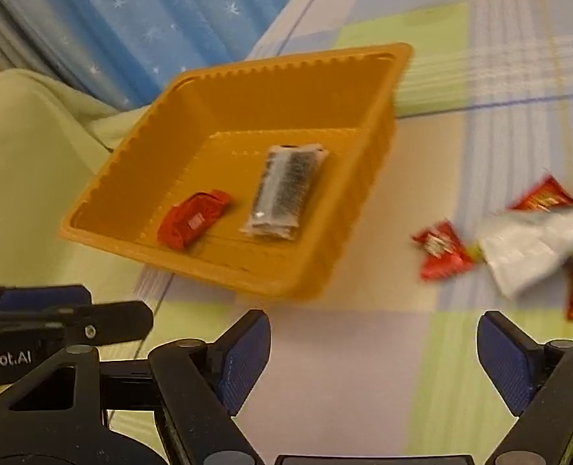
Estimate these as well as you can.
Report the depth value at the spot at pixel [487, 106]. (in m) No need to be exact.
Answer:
approximately 0.35 metres
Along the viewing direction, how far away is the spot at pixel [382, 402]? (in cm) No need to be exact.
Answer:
approximately 26 centimetres
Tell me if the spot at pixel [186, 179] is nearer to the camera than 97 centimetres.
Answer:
yep
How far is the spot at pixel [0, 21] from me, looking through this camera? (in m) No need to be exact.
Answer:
approximately 1.08 metres
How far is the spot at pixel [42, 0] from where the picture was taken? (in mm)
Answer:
approximately 1029 millimetres
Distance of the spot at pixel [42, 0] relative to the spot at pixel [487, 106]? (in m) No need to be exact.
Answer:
approximately 1.13 metres
